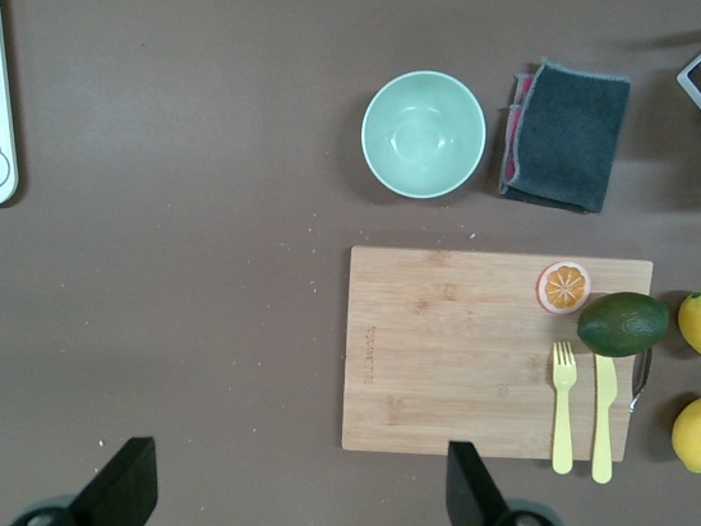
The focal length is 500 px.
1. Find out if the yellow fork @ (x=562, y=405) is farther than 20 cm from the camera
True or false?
True
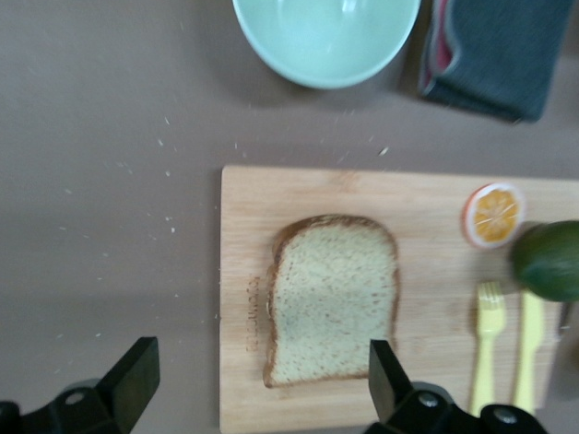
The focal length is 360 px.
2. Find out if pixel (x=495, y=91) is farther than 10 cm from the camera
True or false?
True
